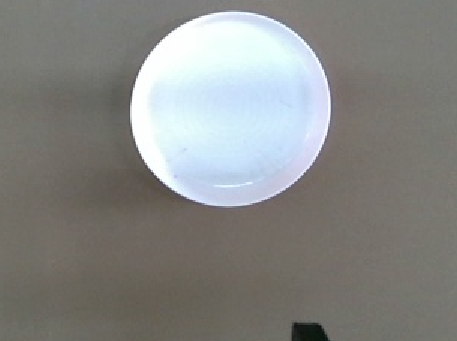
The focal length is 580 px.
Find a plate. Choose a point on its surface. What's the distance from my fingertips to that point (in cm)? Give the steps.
Where the fingertips would meet: pixel (125, 335), depth ≈ 16.4 cm
Plate: pixel (231, 91), depth ≈ 54.9 cm
Ahead = object depth - fingertip depth = 54.9 - 16.4 = 38.5 cm
Right of the fingertips ≈ 7.4 cm
Down from the fingertips ≈ -9.1 cm
Distance = sqrt(ahead^2 + right^2 + down^2) = sqrt(38.5^2 + 7.4^2 + (-9.1)^2) = 40.2 cm
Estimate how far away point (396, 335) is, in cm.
61.1
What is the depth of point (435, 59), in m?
0.55
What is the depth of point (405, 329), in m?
0.61
